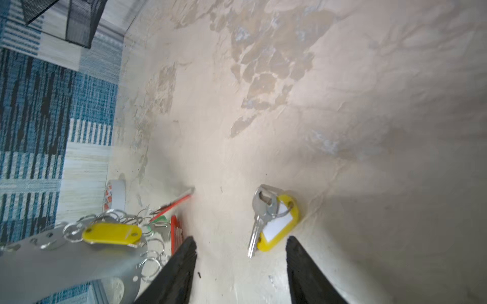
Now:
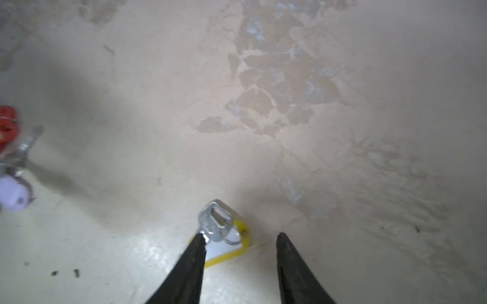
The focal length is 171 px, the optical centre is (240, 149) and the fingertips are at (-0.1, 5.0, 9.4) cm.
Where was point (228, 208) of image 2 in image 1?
[273, 188]
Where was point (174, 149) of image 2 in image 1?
[222, 161]
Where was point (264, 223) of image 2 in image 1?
[310, 188]
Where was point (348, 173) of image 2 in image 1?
[387, 83]
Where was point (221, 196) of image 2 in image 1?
[263, 180]
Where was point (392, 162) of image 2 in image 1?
[454, 24]
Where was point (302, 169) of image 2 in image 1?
[326, 114]
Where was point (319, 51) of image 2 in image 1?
out of view
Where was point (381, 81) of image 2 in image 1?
out of view
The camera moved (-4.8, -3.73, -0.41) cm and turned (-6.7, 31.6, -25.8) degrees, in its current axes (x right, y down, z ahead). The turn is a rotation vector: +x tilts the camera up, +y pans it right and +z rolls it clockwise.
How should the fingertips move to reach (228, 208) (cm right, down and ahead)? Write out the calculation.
Match in image 1: (273, 188)
Lens distortion: small
Without the rotation = (273, 188) rotated by (6.7, -31.6, 25.8) degrees = (162, 158)
Shift in x = 162 − 228 = -66 px
Pixels from centre = 162 − 240 = -78 px
Depth = (focal length × move right − pixels from centre × move ahead) / shift = (171 × (-4.8) − (-78) × (-0.41)) / (-66) = (-820.8 − 31.98) / (-66) = -852.78 / (-66) = 12.9 cm
Right of the camera ≈ -0.9 cm
Down from the camera ≈ 4.2 cm
From the fingertips = (right, down, depth) − fingertips = (-0.9, 4.2, 12.9) − (-0.1, 5.0, 9.4) = (-0.8, -0.8, 3.5) cm
Between the fingers? no
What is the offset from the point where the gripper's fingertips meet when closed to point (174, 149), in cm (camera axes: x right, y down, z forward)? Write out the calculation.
Match in image 1: (222, 161)
Lens distortion: small
Without the rotation = (222, 161) rotated by (6.7, -31.6, 25.8) degrees = (112, 105)
Shift in x = 112 − 174 = -62 px
Pixels from centre = 112 − 240 = -128 px
Depth = (focal length × move right − pixels from centre × move ahead) / shift = (171 × (-4.8) − (-128) × (-0.41)) / (-62) = (-820.8 − 52.48) / (-62) = -873.28 / (-62) = 14.1 cm
Right of the camera = (x − centre x) × depth / focal length = (174 − 240) × 14.1 / 171 = -5.4 cm
Down from the camera = (y − centre y) × depth / focal length = (149 − 149) × 14.1 / 171 = 0.0 cm
From the fingertips = (right, down, depth) − fingertips = (-5.4, 0.0, 14.1) − (-0.1, 5.0, 9.4) = (-5.3, -5.0, 4.7) cm
Between the fingers? no
